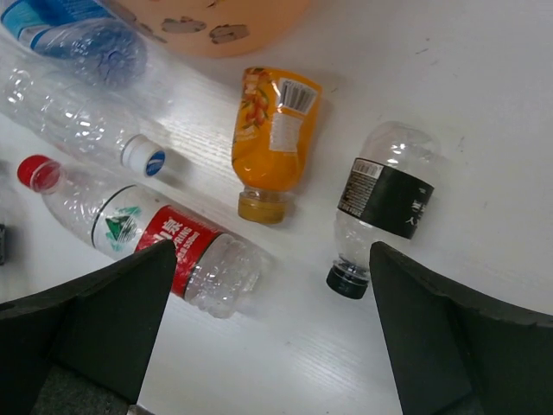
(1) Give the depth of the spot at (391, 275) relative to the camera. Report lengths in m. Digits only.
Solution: 0.118
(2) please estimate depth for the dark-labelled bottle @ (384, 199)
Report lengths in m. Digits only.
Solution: 0.235
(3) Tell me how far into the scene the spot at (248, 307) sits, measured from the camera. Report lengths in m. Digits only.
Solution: 0.305
